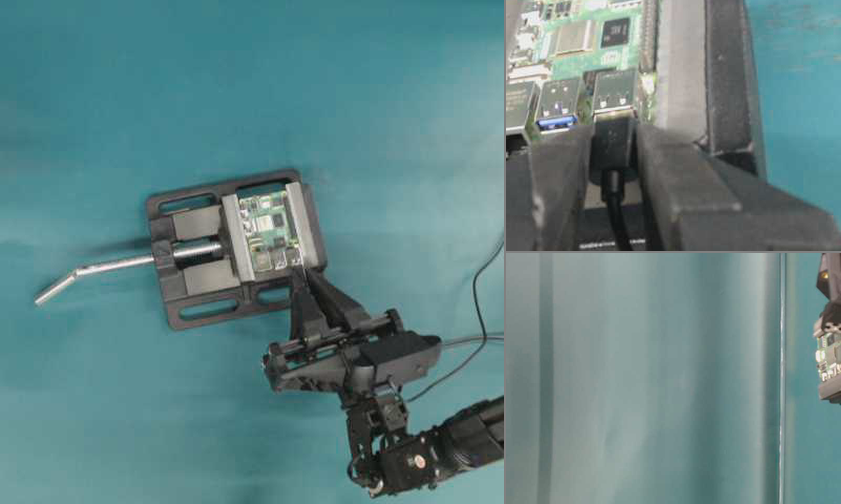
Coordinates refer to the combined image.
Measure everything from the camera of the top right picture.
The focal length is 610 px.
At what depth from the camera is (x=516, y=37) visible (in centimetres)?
23.6

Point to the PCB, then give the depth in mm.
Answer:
(595,44), 225 mm

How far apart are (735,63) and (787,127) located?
5.2 cm

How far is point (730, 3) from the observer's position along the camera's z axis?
0.235 metres

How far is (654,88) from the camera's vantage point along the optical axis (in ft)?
0.662

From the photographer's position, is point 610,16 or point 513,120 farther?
point 610,16

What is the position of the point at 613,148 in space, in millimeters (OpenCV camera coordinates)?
(-16, 6, 166)

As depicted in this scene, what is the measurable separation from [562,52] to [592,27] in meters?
0.016

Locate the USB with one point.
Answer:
[611, 141]

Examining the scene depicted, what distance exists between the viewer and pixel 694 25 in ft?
0.719

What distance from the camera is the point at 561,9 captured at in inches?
9.66

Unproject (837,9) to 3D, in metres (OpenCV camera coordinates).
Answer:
(0.077, -0.055, 0.296)

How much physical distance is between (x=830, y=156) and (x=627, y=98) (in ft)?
0.306

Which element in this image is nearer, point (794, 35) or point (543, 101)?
point (543, 101)

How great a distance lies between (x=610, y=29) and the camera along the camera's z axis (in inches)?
9.01

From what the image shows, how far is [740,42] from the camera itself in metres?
0.218

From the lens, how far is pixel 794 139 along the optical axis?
245 millimetres
